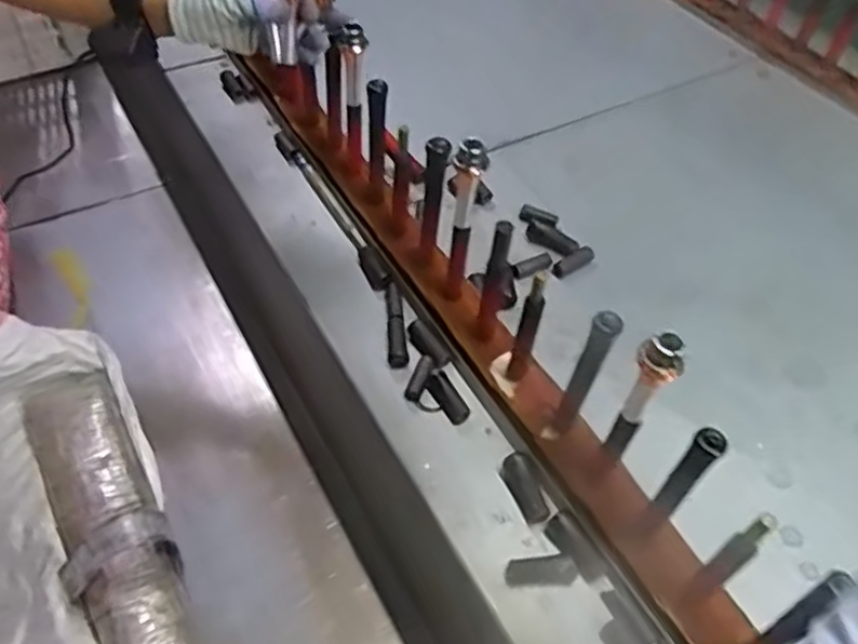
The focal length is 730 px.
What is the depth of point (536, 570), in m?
0.527
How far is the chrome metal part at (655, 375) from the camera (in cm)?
46.5
